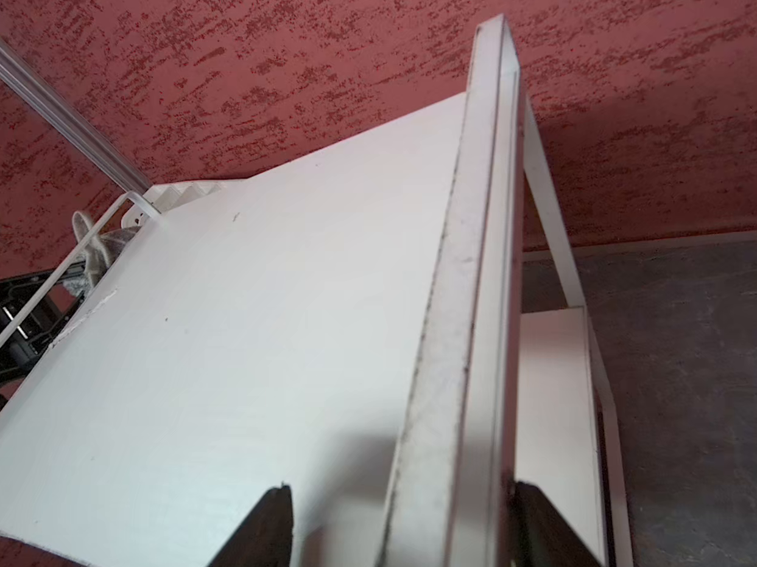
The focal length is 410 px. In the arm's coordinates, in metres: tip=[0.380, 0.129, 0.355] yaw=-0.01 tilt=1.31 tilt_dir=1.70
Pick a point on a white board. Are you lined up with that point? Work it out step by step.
White board: pixel (226, 380)
Where the gripper would land if lowered vertically: (398, 511)
Gap right in the picture ≈ -0.062 m
Gap up in the picture ≈ 0.046 m
Picture right, in the arm's axes = (cos(yaw), sin(yaw)) = (cos(-0.01), sin(-0.01)) = (1.000, -0.010)
Picture up, in the arm's axes = (-sin(yaw), cos(yaw)) = (0.010, 1.000)
Move = gap right × picture right + gap up × picture up = -0.062 × (1.000, -0.010) + 0.046 × (0.010, 1.000) = (-0.062, 0.047) m
Goal = tip + move = (0.380, 0.129) + (-0.062, 0.047) = (0.318, 0.176) m
Distance to move = √((-0.062)² + 0.047²) = 0.078 m
Lined up (within 0.02 m)? 0.078 ≥ 0.02, so no
